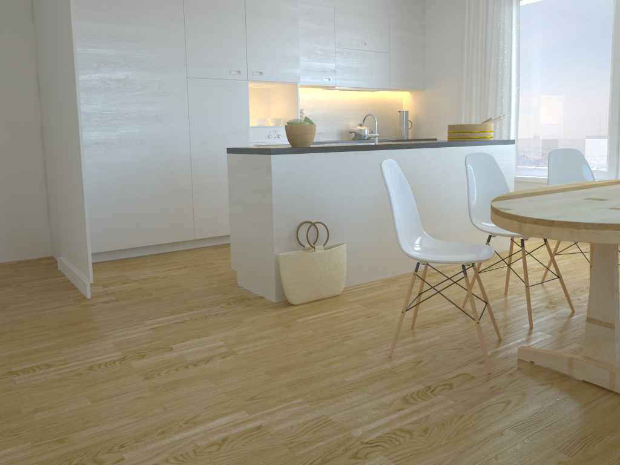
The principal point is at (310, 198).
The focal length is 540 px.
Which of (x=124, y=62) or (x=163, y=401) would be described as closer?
(x=163, y=401)

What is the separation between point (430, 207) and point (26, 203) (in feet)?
11.2

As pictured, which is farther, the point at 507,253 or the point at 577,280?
the point at 507,253

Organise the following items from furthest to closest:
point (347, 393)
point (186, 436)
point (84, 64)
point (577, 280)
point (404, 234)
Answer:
point (84, 64), point (577, 280), point (404, 234), point (347, 393), point (186, 436)

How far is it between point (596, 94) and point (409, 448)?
14.6 feet

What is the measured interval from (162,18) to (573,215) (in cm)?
381

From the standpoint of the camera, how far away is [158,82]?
4.58 m

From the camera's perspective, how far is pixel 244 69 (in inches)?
198

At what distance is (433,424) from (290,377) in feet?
2.13

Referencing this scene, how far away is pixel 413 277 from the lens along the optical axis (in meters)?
2.46

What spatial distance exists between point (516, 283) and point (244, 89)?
2940 millimetres

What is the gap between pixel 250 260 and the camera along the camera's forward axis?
3.53 metres

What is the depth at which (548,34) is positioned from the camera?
213 inches

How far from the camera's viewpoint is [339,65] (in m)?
5.91

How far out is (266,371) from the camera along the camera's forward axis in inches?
92.4

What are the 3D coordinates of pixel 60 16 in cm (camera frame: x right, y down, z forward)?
(-165, -121, 354)

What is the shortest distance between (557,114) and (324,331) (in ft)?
12.7

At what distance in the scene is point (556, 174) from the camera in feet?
11.7

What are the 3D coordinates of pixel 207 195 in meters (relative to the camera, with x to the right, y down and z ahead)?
(-0.94, -0.03, 4.93)

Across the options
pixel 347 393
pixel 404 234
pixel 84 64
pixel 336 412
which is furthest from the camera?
pixel 84 64

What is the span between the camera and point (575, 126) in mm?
5250

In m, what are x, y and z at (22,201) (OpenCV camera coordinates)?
(-2.48, 0.03, 4.61)
